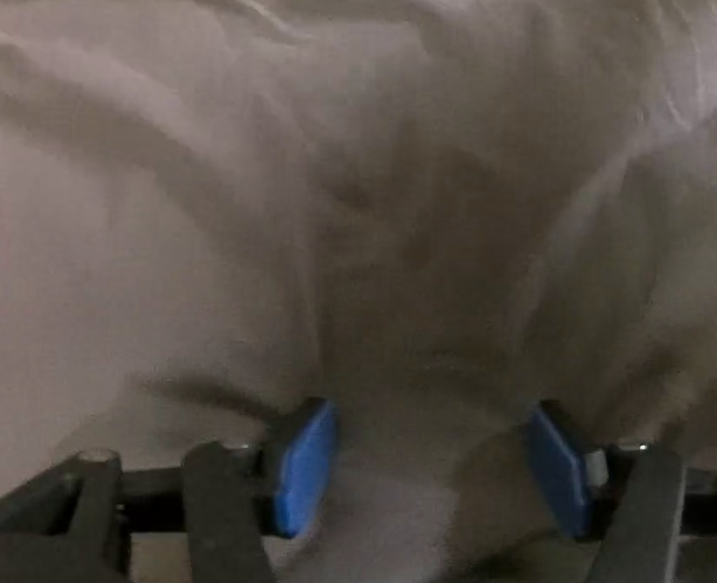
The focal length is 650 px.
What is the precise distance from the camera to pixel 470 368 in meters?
0.15

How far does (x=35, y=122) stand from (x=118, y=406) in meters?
0.10

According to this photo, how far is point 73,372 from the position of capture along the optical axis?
16.8 centimetres

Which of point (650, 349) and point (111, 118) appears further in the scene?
point (111, 118)

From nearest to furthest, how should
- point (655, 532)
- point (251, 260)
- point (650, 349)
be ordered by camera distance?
point (655, 532)
point (650, 349)
point (251, 260)

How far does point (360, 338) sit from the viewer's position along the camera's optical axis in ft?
0.54

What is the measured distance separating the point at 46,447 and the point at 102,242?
0.200 feet

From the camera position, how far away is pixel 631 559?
62mm

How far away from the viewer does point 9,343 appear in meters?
0.17

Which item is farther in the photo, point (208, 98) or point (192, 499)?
point (208, 98)

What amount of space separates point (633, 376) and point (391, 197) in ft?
0.27

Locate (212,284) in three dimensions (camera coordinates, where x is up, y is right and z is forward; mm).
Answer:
(2, -40, 172)

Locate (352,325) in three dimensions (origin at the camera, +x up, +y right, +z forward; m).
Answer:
(-0.009, -0.002, 0.167)

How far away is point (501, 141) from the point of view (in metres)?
0.17

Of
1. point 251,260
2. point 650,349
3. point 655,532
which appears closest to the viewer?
point 655,532

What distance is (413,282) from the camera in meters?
0.17

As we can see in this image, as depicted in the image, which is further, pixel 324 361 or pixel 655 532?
pixel 324 361

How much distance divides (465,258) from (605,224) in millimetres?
39

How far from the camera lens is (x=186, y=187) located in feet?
0.59

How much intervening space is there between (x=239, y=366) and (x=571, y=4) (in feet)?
0.49

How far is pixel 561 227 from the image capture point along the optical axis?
0.16 m

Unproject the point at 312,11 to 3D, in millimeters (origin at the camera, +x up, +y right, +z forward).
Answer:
(90, -17, 196)

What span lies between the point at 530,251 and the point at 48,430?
0.14 metres
